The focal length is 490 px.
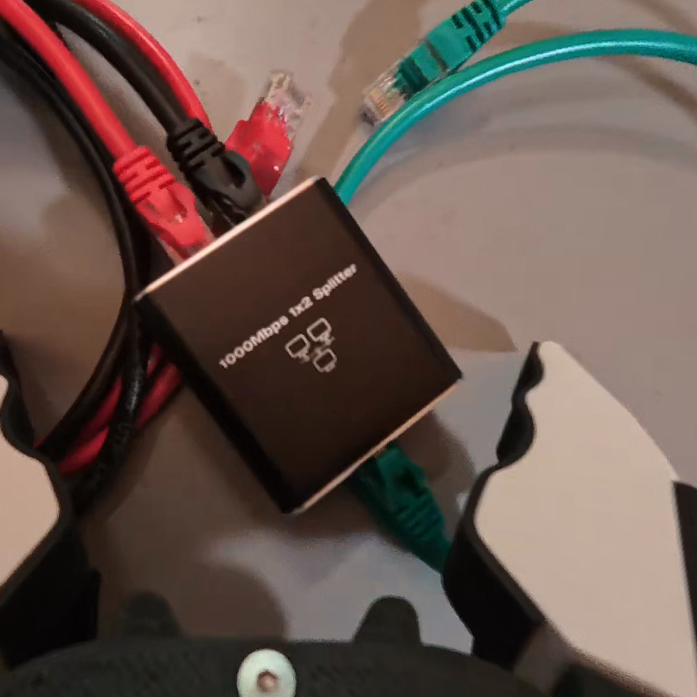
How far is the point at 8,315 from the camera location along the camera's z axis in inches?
4.83

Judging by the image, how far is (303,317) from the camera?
106 mm

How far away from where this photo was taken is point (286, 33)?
0.15 m

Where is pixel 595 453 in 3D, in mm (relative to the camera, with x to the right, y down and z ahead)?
(41, 18, 94)

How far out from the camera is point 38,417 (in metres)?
0.12

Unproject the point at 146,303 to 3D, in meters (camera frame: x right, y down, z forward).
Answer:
(-0.043, -0.009, 0.097)

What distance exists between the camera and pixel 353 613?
0.439 feet

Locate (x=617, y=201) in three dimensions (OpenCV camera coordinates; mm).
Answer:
(77, -44, 163)

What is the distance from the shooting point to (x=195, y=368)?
0.326ft

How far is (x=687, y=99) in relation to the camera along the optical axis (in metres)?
0.17

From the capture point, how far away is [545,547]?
0.07 m

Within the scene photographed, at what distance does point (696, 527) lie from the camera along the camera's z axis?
83mm
